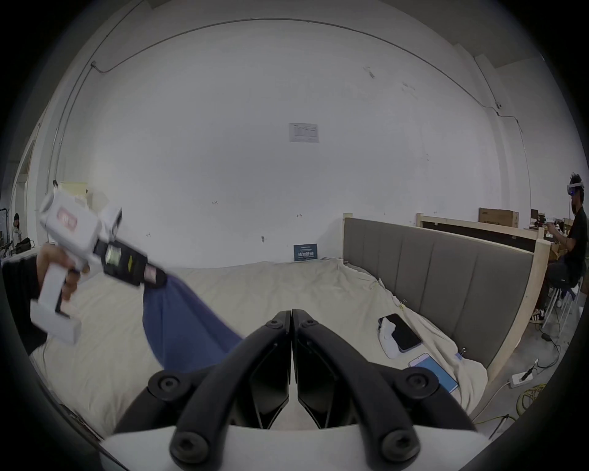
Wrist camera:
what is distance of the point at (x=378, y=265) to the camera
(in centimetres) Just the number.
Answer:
75.2
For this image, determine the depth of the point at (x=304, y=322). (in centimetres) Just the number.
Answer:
8.6
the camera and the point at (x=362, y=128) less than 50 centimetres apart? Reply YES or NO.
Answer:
NO
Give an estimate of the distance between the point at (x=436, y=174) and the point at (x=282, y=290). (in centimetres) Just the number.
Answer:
188.1
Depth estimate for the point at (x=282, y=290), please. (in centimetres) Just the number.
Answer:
78.3
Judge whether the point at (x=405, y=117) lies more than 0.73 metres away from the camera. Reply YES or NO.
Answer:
YES
